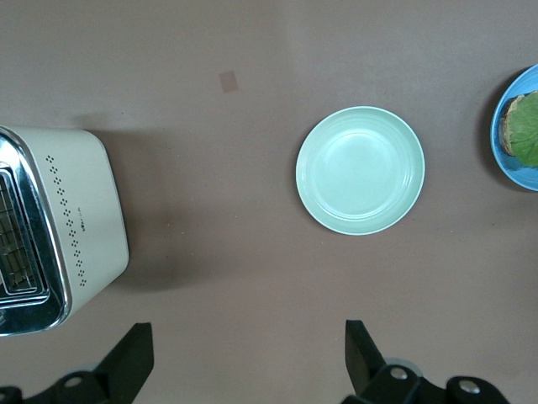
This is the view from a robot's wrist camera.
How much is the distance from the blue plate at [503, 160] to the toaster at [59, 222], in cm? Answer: My estimate is 63.5 centimetres.
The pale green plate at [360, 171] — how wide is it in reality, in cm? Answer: The pale green plate at [360, 171]: about 20.2 centimetres.
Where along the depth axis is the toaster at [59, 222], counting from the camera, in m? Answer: I'd estimate 0.381 metres.
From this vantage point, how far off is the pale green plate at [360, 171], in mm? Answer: The pale green plate at [360, 171] sits about 520 millimetres away.
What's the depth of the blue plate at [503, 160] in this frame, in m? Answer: The depth is 0.507 metres.
